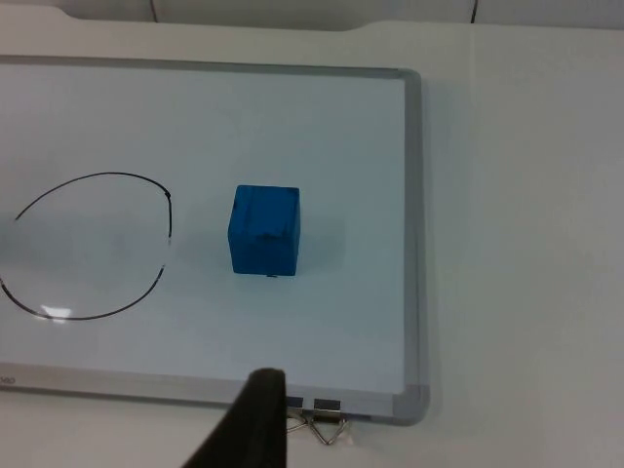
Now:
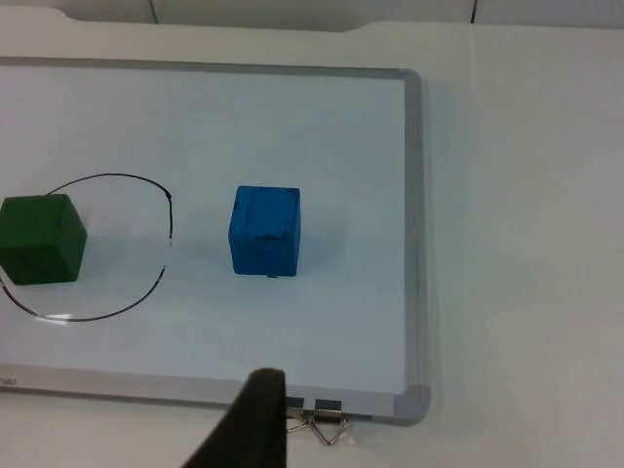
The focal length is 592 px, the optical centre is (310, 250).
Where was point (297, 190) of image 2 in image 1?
[297, 190]
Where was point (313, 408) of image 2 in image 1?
[312, 407]
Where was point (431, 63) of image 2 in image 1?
[431, 63]
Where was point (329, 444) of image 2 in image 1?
[327, 443]
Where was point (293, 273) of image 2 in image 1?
[293, 273]
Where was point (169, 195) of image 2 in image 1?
[168, 194]
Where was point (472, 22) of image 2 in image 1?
[472, 23]
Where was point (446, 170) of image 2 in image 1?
[445, 170]
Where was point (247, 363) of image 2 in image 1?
[245, 362]
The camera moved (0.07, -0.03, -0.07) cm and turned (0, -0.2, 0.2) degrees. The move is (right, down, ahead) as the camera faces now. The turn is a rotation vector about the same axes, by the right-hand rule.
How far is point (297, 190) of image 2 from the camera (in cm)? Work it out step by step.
In image 1: (297, 190)
Lens distortion: small
With the camera's turn undone = (297, 190) rotated by (0, 0.2, -0.2) degrees = (299, 190)
Disparity in x = 299 - 297 = 2 px, too small to triangulate
Estimated depth ≈ 45.0 cm
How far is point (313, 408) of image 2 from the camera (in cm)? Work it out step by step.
In image 1: (312, 407)
Lens distortion: small
With the camera's turn undone = (312, 407) rotated by (0, 0.2, -0.2) degrees = (315, 407)
Disparity in x = 315 - 313 = 2 px, too small to triangulate
Estimated depth ≈ 38.8 cm
